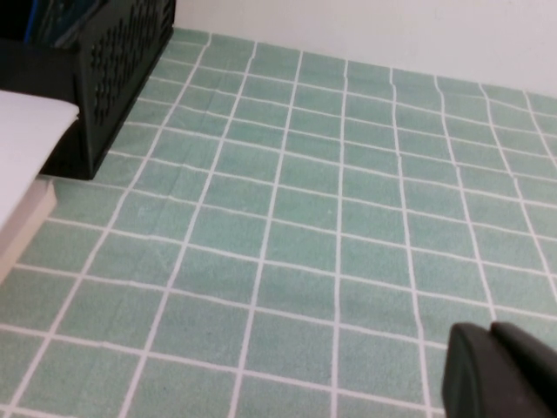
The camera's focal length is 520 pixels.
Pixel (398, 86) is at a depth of 19 in.
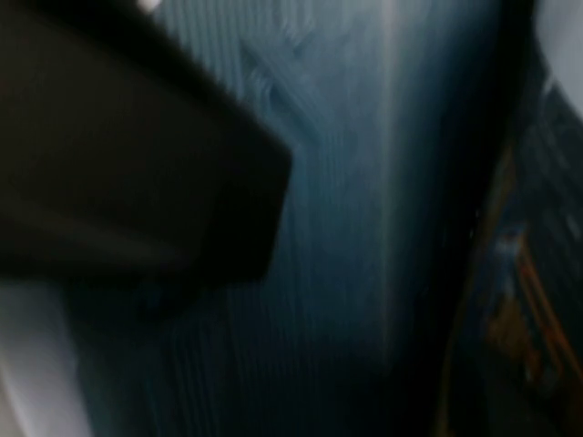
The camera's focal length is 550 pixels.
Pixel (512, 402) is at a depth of 3 in.
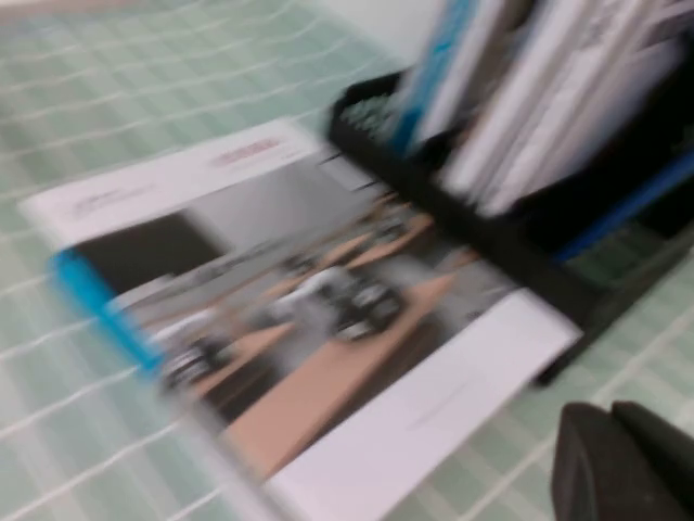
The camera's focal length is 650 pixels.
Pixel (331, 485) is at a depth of 11 in.
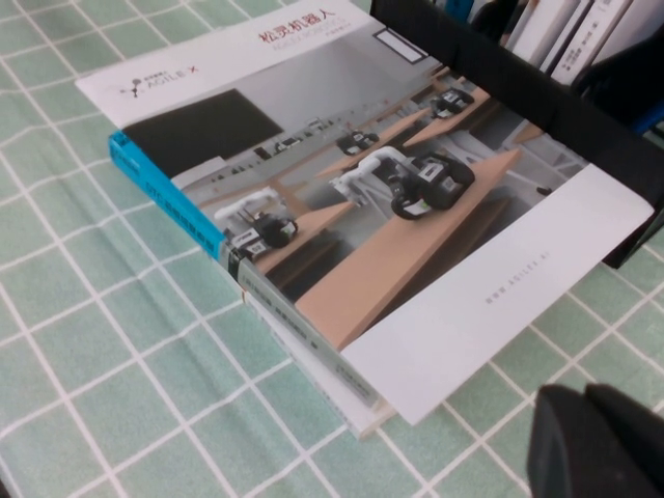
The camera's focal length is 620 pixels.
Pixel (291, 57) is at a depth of 15 in.
